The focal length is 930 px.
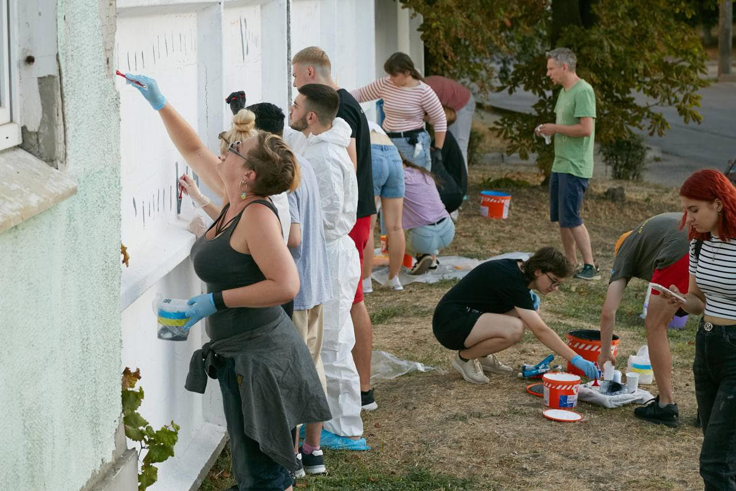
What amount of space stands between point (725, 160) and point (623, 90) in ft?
20.3

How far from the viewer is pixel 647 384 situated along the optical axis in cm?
594

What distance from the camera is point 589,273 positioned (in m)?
8.41

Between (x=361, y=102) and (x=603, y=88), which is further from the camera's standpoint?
(x=603, y=88)

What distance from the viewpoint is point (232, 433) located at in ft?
11.2

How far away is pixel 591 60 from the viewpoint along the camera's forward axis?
11422 mm

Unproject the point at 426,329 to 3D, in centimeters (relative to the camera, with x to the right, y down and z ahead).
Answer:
(44, 63, 696)

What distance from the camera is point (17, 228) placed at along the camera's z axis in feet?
7.41

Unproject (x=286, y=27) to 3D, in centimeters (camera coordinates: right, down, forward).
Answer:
(-52, -139, 592)

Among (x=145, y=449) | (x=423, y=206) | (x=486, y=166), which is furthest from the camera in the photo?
(x=486, y=166)

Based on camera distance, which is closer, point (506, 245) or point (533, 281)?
point (533, 281)

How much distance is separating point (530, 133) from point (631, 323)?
525 centimetres

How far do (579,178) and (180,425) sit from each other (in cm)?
506

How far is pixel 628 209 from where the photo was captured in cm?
1177

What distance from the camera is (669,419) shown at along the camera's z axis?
17.2 ft

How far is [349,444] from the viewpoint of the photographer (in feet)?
15.9

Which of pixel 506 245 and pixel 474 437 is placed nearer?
pixel 474 437

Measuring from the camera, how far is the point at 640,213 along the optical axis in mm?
11602

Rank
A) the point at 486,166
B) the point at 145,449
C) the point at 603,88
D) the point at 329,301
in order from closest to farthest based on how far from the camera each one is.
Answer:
the point at 145,449 < the point at 329,301 < the point at 603,88 < the point at 486,166

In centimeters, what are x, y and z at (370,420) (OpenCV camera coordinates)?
(1, 100, 528)

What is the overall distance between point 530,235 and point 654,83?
3.31m

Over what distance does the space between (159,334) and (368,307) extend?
4.40 metres

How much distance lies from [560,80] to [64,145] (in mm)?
6292
